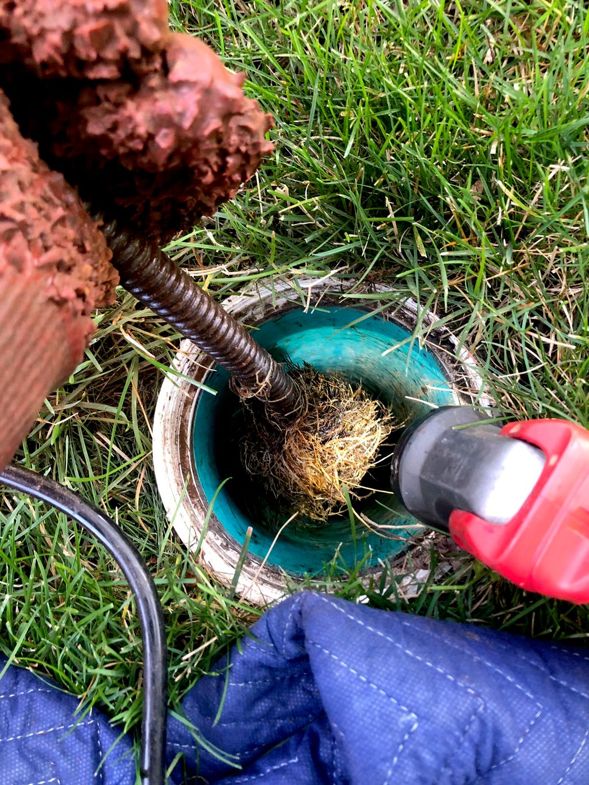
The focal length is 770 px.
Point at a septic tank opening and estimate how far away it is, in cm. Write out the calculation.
Pixel: (328, 356)
Endpoints: (259, 558), (377, 316)
Size in pixels = √((377 - 259)² + (558 - 316)²) = 269 px
Real size ≈ 10.2 cm
Distance = focal length × real size / size in pixels = 770 × 10.2 / 269 = 29.2 cm
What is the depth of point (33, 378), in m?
0.133
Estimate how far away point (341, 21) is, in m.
0.251
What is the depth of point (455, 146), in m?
0.241
